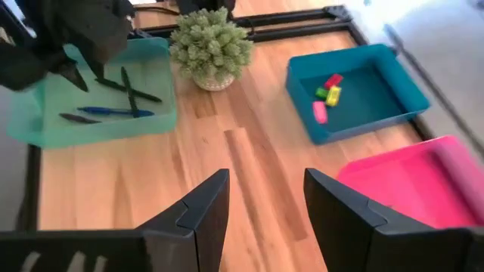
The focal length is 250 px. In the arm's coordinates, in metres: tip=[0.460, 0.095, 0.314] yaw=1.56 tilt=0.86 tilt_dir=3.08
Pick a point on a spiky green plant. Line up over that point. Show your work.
Spiky green plant: pixel (210, 48)
Spot straight below the gripper: (240, 245)
Offset right in the image ≈ -0.061 m
Offset up in the image ≈ 0.287 m
Image right, in the arm's axes = (cos(yaw), sin(yaw)) = (cos(1.56), sin(1.56)) = (0.011, 1.000)
Image up, in the arm's axes = (-sin(yaw), cos(yaw)) = (-1.000, 0.011)
Move = offset right × image right + offset up × image up = -0.061 × (0.011, 1.000) + 0.287 × (-1.000, 0.011) = (-0.288, -0.058) m
Goal = tip + move = (0.460, 0.095) + (-0.288, -0.058) = (0.172, 0.037) m
Length of the move = √((-0.288)² + (-0.058)²) = 0.294 m
Lined up to begin with (within 0.02 m)? 0.294 ≥ 0.02, so no
